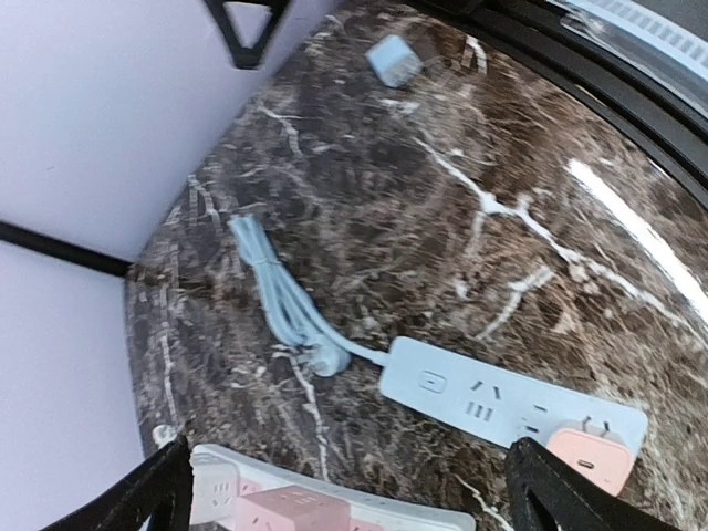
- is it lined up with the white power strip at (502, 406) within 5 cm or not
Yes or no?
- no
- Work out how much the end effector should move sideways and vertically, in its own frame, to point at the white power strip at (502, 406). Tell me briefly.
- The gripper should go 8.9 cm right and 6.8 cm down.
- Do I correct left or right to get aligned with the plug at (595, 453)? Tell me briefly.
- The plug at (595, 453) lies to the gripper's right.
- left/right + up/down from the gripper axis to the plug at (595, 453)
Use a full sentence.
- It's 10.9 cm right and 4.1 cm down in the gripper's frame.
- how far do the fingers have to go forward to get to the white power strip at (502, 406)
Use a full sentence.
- Along where the gripper points, the separation between its tips and the white power strip at (502, 406) is 8.7 cm.
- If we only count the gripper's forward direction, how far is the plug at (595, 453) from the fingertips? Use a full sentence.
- For the fingertips to be even with the plug at (595, 453), the arm must advance 2.2 cm.
